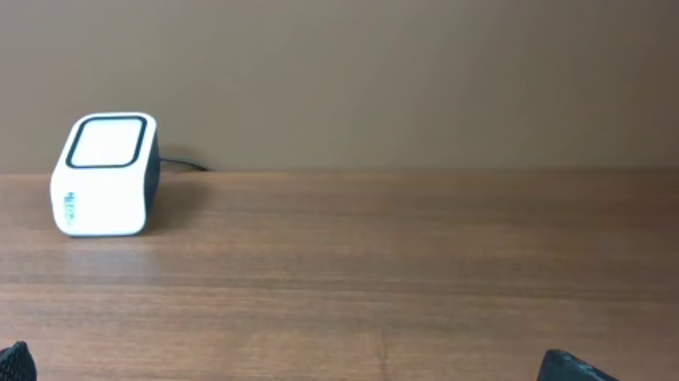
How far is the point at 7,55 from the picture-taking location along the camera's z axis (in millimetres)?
551

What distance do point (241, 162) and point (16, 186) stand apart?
0.265 metres

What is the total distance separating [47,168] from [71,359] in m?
0.358

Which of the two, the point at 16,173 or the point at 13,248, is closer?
the point at 13,248

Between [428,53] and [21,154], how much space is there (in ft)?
1.649

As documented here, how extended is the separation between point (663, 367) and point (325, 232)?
10.86 inches

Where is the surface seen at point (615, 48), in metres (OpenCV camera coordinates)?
(0.304, -0.158, 0.606)

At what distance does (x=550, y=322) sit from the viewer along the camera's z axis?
399mm

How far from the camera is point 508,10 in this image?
0.578 meters

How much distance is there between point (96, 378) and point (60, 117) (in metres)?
0.380

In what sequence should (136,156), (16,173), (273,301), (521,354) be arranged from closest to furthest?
(521,354) < (273,301) < (136,156) < (16,173)

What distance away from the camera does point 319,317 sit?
39.1 cm

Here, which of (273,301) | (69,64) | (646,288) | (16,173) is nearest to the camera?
(273,301)

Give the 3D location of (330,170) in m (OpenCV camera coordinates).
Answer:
(-0.012, -0.025, 0.638)

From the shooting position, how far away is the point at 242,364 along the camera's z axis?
344 millimetres

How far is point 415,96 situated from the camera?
61.2 cm

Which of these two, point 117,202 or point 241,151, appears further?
point 241,151

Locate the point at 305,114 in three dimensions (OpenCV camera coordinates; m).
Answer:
(-0.042, -0.089, 0.610)

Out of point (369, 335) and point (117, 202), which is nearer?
point (369, 335)

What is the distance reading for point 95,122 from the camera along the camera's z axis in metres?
0.524

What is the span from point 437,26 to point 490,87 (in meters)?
0.096

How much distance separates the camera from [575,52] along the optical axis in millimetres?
604

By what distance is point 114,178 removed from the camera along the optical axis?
0.465 metres
